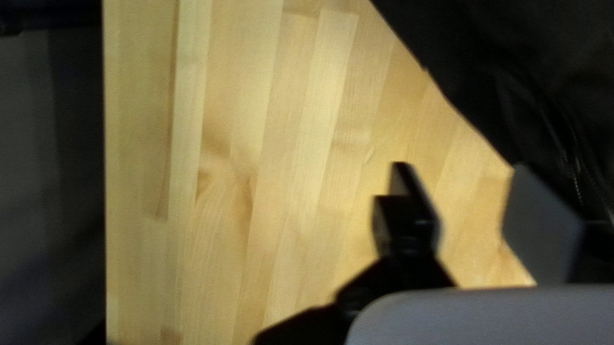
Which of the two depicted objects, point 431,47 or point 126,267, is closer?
point 431,47

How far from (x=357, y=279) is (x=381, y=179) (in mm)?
243

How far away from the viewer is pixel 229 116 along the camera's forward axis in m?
0.370

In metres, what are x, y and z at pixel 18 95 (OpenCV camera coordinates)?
(-0.334, -0.089, 0.491)

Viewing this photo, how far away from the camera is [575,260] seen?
126mm

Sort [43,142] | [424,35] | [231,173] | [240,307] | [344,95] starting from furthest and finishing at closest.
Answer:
1. [43,142]
2. [240,307]
3. [231,173]
4. [344,95]
5. [424,35]

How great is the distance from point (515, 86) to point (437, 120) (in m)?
0.061

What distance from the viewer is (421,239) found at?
0.119m

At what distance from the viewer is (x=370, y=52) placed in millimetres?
320

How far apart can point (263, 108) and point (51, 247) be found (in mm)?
423

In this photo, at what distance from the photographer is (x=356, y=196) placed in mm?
363

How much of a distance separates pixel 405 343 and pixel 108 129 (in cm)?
40.4

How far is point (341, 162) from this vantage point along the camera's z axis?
356mm

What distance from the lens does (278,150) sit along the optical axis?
0.369 m

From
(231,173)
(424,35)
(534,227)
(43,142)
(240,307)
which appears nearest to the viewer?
(534,227)

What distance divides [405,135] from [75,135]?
46.2cm

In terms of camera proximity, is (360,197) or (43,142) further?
(43,142)

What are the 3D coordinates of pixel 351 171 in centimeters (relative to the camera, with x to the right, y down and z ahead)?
(3.5, -0.1, 35.6)

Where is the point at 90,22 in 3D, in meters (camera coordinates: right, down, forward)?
(-0.281, -0.196, 0.556)

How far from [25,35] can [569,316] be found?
1.881ft

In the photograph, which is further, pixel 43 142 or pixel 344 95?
pixel 43 142

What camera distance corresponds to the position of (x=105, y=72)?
0.391 meters

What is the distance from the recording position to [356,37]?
318 millimetres
